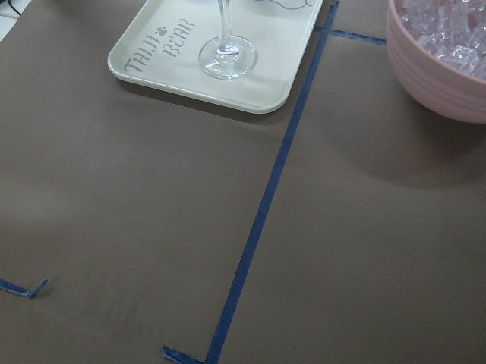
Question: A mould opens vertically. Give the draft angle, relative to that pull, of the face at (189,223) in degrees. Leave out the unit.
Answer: 90

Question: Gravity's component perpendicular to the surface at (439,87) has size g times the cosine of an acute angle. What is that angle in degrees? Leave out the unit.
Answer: 77

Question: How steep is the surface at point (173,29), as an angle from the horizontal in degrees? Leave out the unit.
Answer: 1

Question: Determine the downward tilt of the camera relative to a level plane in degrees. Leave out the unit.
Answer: 62

